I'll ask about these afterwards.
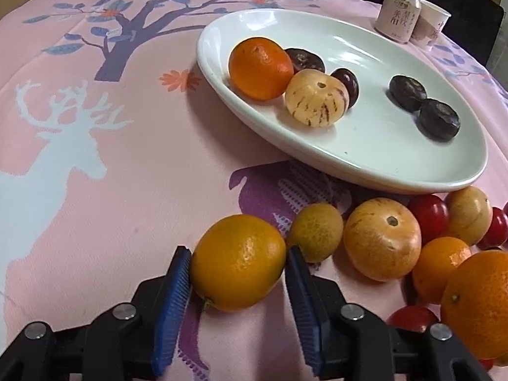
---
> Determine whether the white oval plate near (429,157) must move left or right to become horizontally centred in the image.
Left
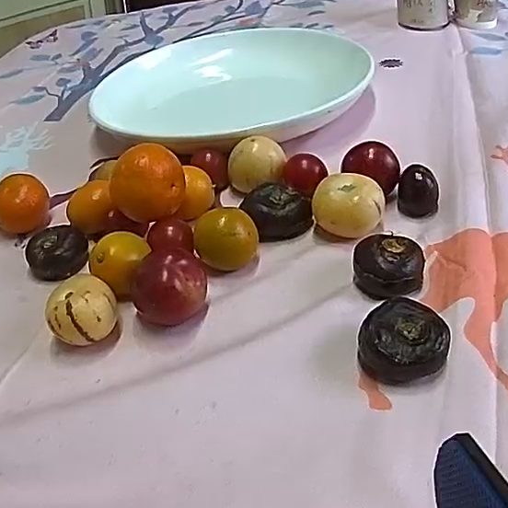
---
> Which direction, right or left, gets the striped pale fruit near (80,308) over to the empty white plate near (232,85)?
Right
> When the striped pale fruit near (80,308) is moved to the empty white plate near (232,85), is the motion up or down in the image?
Up
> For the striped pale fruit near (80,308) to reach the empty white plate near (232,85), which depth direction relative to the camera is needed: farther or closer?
Farther
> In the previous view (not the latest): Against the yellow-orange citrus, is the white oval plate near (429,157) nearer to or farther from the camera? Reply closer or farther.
Farther
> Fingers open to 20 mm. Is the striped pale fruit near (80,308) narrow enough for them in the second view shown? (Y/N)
N
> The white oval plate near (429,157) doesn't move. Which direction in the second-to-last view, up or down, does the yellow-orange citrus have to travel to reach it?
Up
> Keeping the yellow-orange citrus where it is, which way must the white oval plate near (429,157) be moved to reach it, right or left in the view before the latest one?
Left
